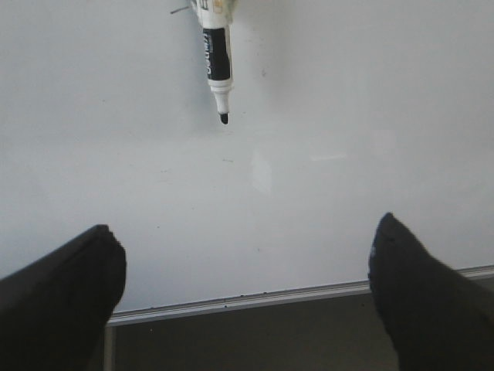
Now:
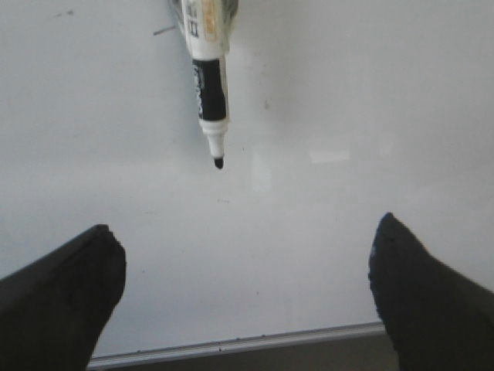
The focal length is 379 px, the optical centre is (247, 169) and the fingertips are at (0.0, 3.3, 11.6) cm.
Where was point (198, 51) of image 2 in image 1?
[208, 21]
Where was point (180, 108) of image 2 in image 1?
[190, 76]
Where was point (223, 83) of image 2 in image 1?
[227, 48]
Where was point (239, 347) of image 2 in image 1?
[243, 304]
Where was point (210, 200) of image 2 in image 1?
[216, 161]
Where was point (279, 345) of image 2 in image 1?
[278, 302]
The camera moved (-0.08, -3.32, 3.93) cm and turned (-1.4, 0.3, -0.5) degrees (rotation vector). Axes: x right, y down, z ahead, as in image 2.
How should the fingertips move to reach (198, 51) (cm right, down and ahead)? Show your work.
Same point in image 1: (208, 21)
Lens distortion: small
Corrected for the turn = (208, 21) rotated by (1.4, -0.3, 0.5) degrees = (207, 10)
Parallax in y = 10 - 51 = -41 px
Pixels from centre = 10 - 169 = -159 px
Depth = (focal length * move down - pixels from centre * move ahead) / parallax = (379 * (-3.32) - (-159) * 3.93) / (-41) = (-1258.28 - (-624.87)) / (-41) = -633.41 / (-41) = 15.4 cm
Right of the camera = (x - centre x) * depth / focal length = (198 - 247) * 15.4 / 379 = -2.0 cm
Down from the camera = (y - centre y) * depth / focal length = (51 - 169) * 15.4 / 379 = -4.8 cm
From the fingertips = (right, down, depth) - fingertips = (-2.0, -4.8, 15.4) - (0.0, 3.3, 11.6) = (-2.0, -8.1, 3.8) cm
Is that point where the fingertips would close? no
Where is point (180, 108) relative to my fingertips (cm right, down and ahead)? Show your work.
Same point in image 1: (190, 76)
Lens distortion: small
Corrected for the turn = (190, 76) rotated by (1.4, -0.3, 0.5) degrees = (188, 66)
Parallax in y = 66 - 108 = -42 px
Pixels from centre = 66 - 169 = -103 px
Depth = (focal length * move down - pixels from centre * move ahead) / parallax = (379 * (-3.32) - (-103) * 3.93) / (-42) = (-1258.28 - (-404.79)) / (-42) = -853.49 / (-42) = 20.3 cm
Right of the camera = (x - centre x) * depth / focal length = (180 - 247) * 20.3 / 379 = -3.6 cm
Down from the camera = (y - centre y) * depth / focal length = (108 - 169) * 20.3 / 379 = -3.3 cm
From the fingertips = (right, down, depth) - fingertips = (-3.6, -3.3, 20.3) - (0.0, 3.3, 11.6) = (-3.6, -6.6, 8.7) cm
Is that point where the fingertips would close? no
